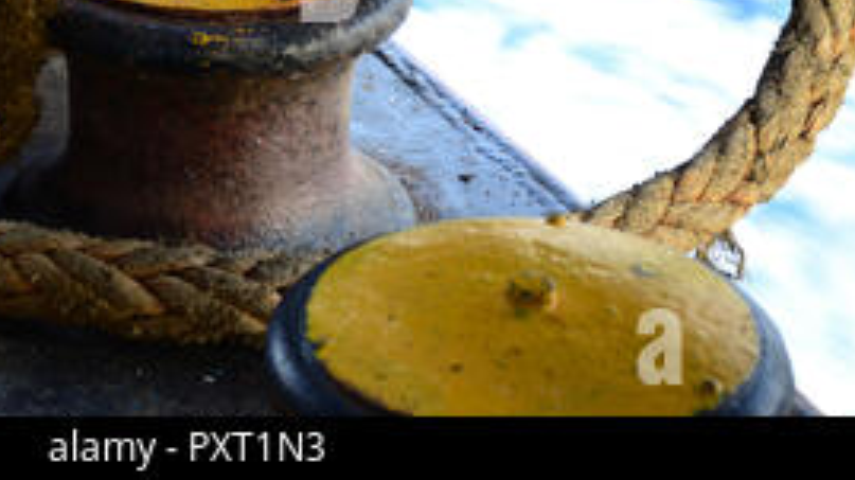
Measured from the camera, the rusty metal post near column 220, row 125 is 7.7 feet away.
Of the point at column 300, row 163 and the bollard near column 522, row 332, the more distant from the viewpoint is the point at column 300, row 163.
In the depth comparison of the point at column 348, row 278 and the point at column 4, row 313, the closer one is the point at column 348, row 278.
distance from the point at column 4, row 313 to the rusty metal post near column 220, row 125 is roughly 0.8 feet
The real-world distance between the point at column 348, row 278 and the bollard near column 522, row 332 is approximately 0.5 feet.
